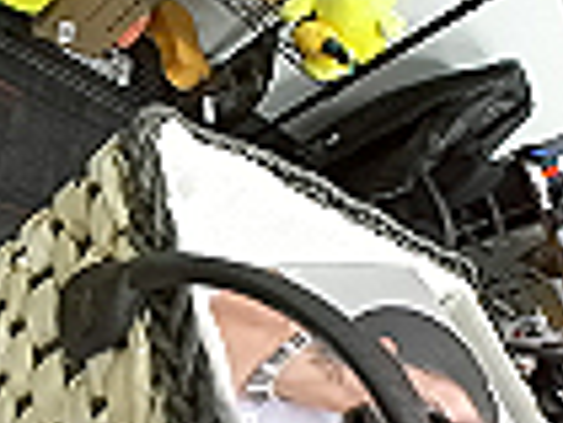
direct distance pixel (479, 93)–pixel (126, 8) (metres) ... 0.84
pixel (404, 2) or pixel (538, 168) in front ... pixel (404, 2)
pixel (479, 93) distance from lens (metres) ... 1.20
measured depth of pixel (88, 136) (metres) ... 1.25
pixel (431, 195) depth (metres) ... 1.18
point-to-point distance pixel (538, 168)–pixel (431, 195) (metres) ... 1.10
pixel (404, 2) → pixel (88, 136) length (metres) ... 0.94
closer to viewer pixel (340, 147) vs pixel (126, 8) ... pixel (126, 8)
